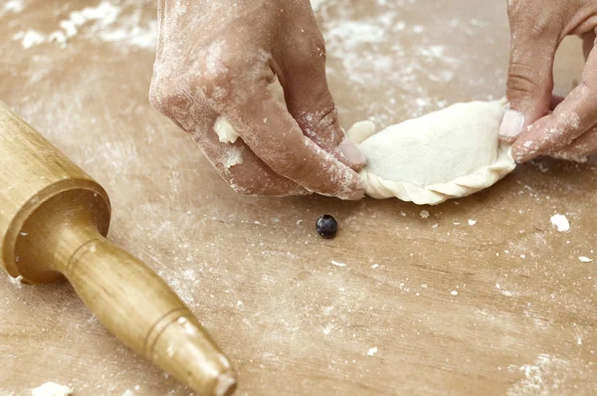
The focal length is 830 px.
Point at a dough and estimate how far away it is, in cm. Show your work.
Position in the image: (436, 153)
Edge pixels: (362, 169), (509, 145)
Span in the image = √((509 - 362)² + (169 - 145)²) = 149 px
Real span ≈ 6.8 cm
Distance = focal length × real span / span in the image = 830 × 6.8 / 149 = 37.9 cm
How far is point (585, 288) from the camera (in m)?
0.34
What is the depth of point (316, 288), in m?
0.34
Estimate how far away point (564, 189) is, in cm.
38.1
